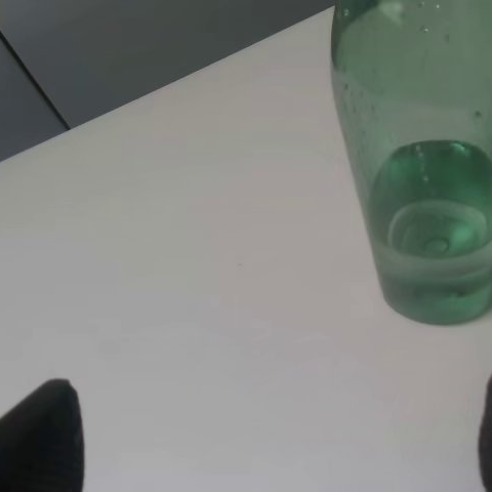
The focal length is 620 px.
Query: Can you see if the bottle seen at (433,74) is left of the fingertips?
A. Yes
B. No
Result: B. No
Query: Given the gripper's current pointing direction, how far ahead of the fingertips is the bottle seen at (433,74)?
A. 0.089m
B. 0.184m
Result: A. 0.089m
